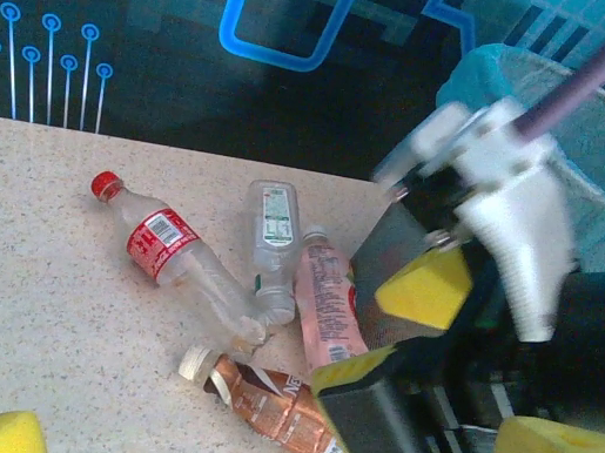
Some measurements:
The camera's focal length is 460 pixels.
Query: Sweeping the white cap at (196,364) closer to the pale pink bottle at (329,305): fingers go on which side of the white cap at (196,364), left or right, in the camera view?
A: left
B: right
Result: A: left
Query: Seen from the reverse side of a transparent slide of this photo, which side of the pale pink bottle at (329,305) is the white cap at (196,364) on: right or left?
A: right
B: left
Result: A: right
